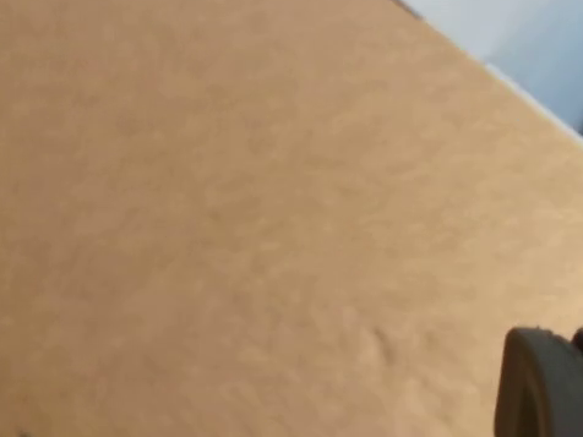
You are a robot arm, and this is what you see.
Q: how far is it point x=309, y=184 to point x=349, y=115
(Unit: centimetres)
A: 4.0 centimetres
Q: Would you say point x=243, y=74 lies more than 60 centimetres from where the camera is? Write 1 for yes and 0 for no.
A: 0
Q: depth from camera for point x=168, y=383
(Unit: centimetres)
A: 16.1 centimetres
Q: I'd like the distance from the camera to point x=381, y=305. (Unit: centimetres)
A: 19.5 centimetres
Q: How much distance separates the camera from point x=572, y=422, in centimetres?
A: 8.8 centimetres
